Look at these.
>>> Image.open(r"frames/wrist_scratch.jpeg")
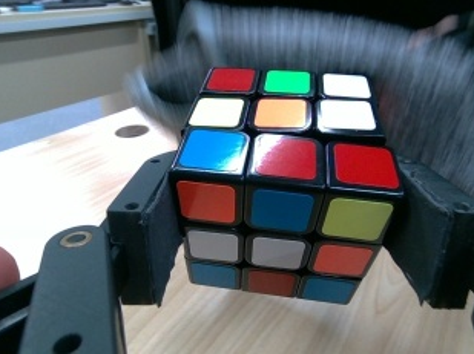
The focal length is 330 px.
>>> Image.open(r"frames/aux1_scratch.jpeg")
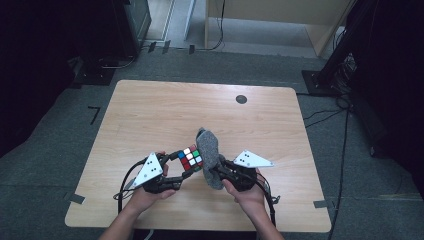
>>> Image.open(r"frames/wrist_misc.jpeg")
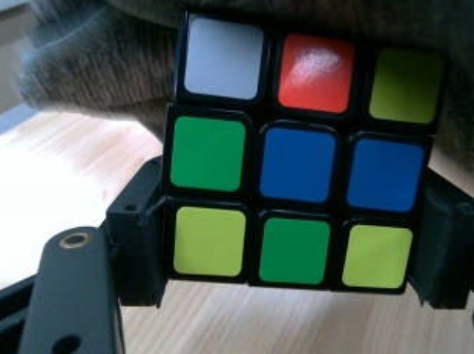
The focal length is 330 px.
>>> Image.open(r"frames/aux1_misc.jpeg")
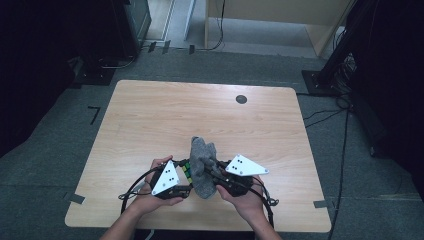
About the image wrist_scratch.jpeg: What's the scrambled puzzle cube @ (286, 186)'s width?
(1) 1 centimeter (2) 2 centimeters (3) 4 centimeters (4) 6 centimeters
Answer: 4
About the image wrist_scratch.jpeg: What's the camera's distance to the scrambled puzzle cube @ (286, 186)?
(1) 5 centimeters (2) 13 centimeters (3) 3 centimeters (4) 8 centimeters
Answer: 4
